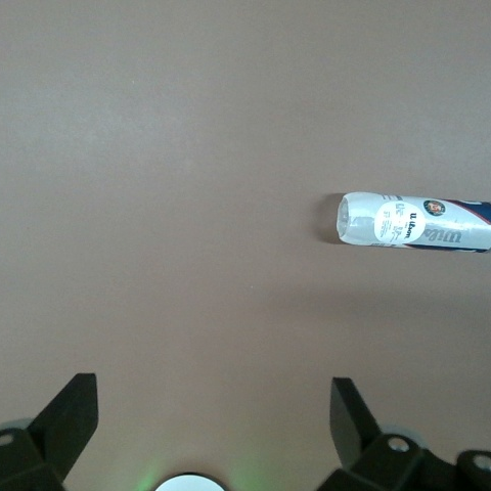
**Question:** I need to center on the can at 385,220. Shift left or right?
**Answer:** right

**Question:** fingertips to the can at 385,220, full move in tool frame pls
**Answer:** 20.5 cm to the right; 6.9 cm up; 37.4 cm forward

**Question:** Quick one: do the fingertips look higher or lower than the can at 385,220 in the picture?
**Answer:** lower

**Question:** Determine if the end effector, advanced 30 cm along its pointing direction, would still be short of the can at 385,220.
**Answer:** yep

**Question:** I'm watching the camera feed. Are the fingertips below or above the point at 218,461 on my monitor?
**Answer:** above

